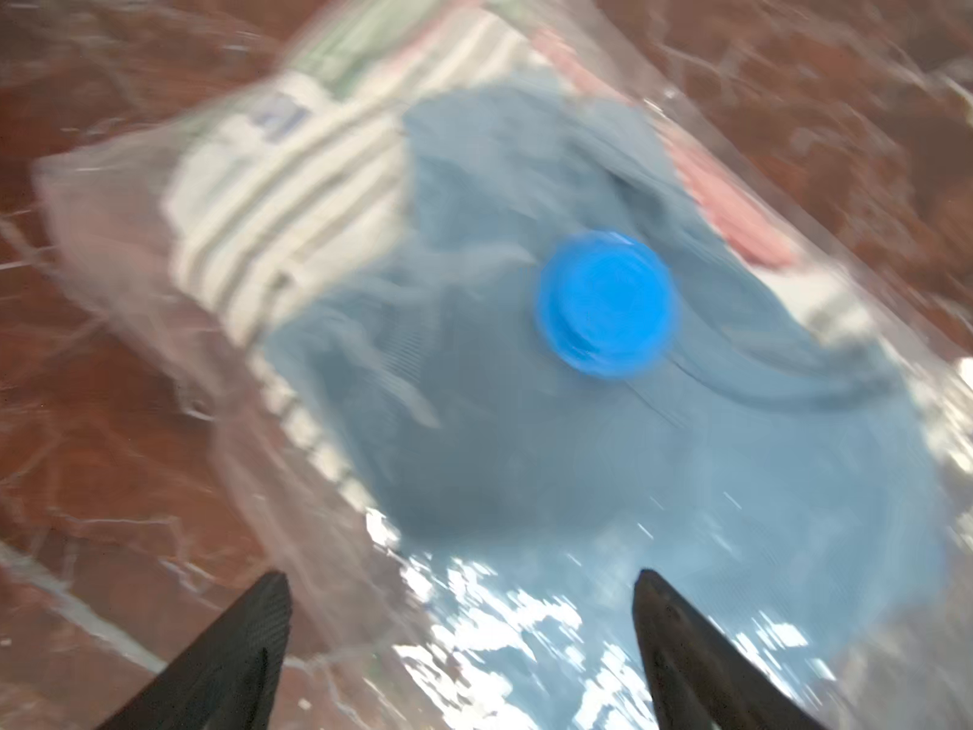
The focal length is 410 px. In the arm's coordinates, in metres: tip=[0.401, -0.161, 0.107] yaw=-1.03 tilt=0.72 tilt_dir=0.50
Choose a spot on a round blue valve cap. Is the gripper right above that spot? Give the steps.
Round blue valve cap: at (605, 302)
Spot straight below the gripper: (448, 535)
Gap right in the picture ≈ 0.057 m
Gap up in the picture ≈ 0.083 m
Picture right, in the arm's axes = (cos(yaw), sin(yaw)) = (cos(-1.03), sin(-1.03)) = (0.515, -0.857)
Picture up, in the arm's axes = (-sin(yaw), cos(yaw)) = (0.857, 0.515)
Move = gap right · picture right + gap up · picture up = 0.057 · (0.515, -0.857) + 0.083 · (0.857, 0.515) = (0.100, -0.006) m
Target = tip + move = (0.401, -0.161) + (0.100, -0.006) = (0.501, -0.167) m
Distance to move = √(0.100² + (-0.006)²) = 0.100 m
Lined up (within 0.02 m)? 0.100 ≥ 0.02, so no
